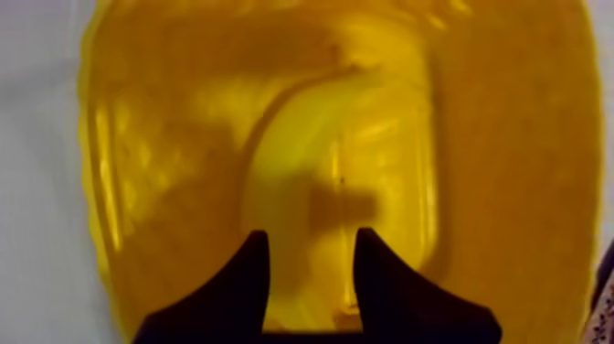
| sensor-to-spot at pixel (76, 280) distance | 22cm |
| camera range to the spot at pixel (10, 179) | 22cm |
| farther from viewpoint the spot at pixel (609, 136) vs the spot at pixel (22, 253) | the spot at pixel (22, 253) |
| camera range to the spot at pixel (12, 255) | 23cm |
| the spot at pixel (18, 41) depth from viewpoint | 21cm |
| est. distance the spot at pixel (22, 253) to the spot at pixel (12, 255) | 2cm |
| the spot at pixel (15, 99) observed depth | 22cm |
